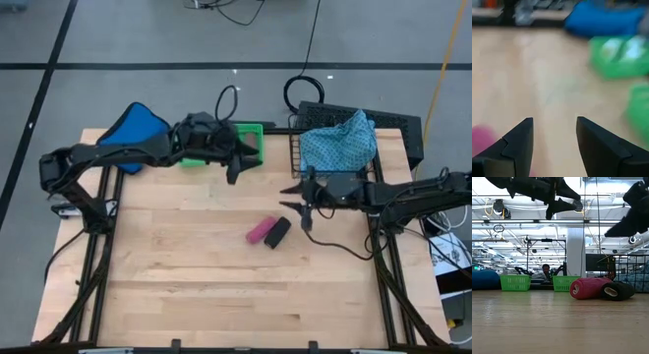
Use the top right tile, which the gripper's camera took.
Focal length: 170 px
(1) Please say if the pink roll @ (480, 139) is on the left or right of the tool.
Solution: Confirmed: left.
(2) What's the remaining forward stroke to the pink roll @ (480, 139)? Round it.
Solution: The pink roll @ (480, 139) is 9 centimeters ahead.
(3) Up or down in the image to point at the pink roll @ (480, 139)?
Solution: Down.
